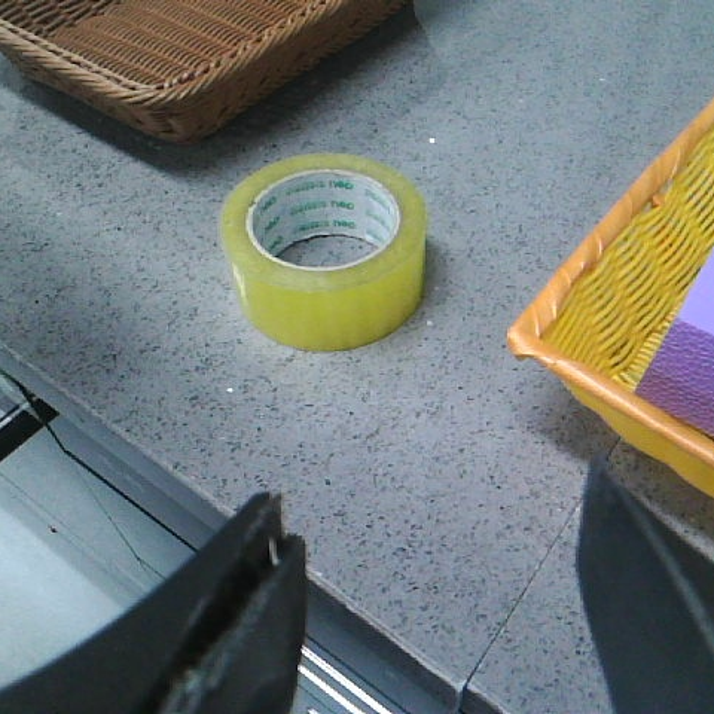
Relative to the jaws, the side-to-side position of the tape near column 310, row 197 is 72mm to the left.
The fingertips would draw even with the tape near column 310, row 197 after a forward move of 334mm.
